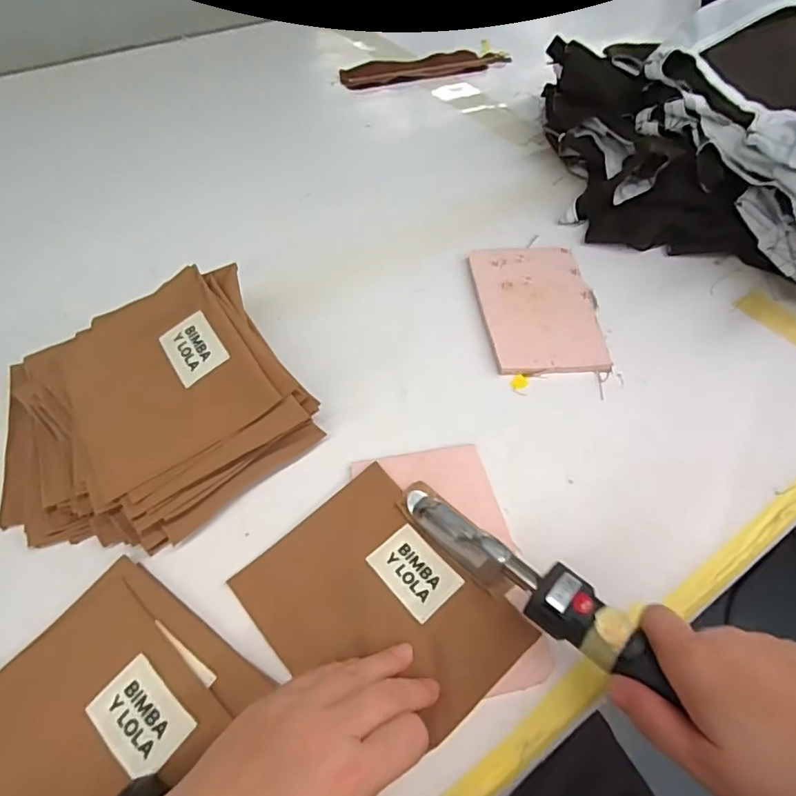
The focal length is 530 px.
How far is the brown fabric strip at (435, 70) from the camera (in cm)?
93.3
